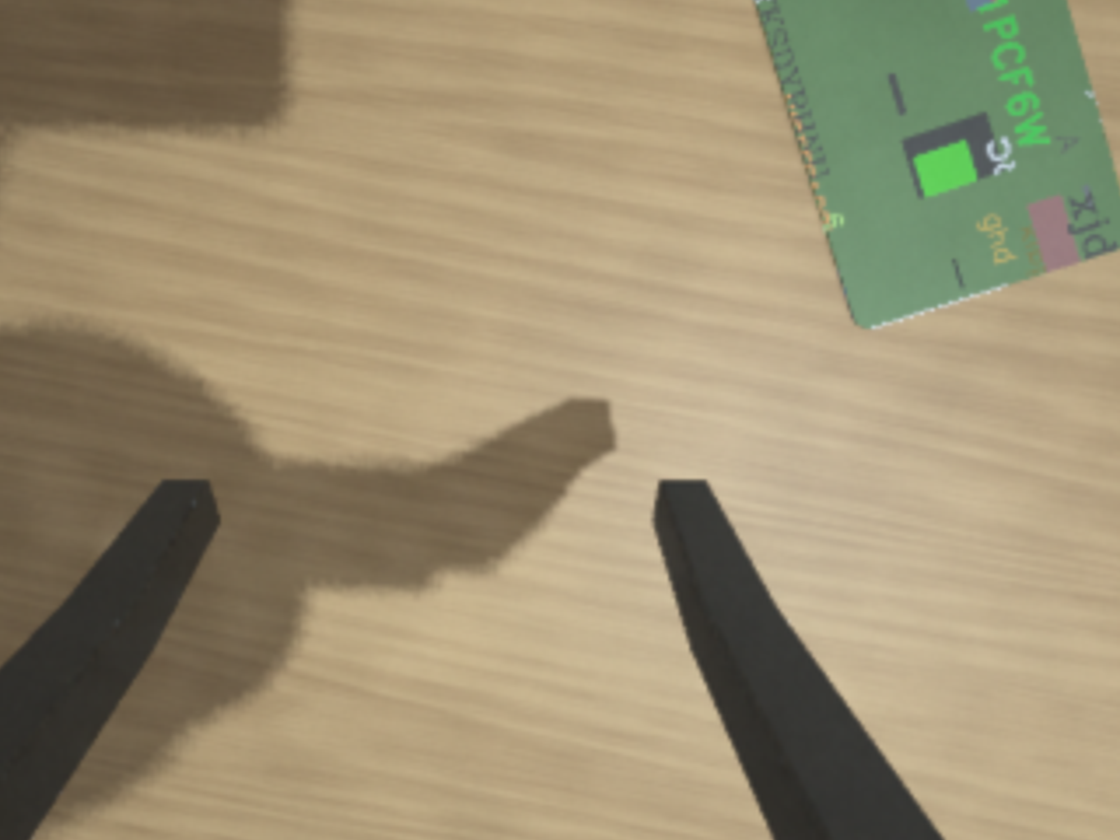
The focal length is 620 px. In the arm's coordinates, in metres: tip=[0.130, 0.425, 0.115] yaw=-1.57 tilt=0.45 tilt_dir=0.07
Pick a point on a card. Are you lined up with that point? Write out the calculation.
Card: at (932, 68)
Spot straight below the gripper: (451, 460)
Gap right in the picture ≈ 0.093 m
Gap up in the picture ≈ 0.076 m
Picture right, in the arm's axes = (cos(yaw), sin(yaw)) = (cos(-1.57), sin(-1.57)) = (0.001, -1.000)
Picture up, in the arm's axes = (-sin(yaw), cos(yaw)) = (1.000, 0.001)
Move = gap right × picture right + gap up × picture up = 0.093 × (0.001, -1.000) + 0.076 × (1.000, 0.001) = (0.076, -0.093) m
Goal = tip + move = (0.130, 0.425) + (0.076, -0.093) = (0.206, 0.332) m
Length of the move = √(0.076² + (-0.093)²) = 0.120 m
Lined up (within 0.02 m)? 0.120 ≥ 0.02, so no
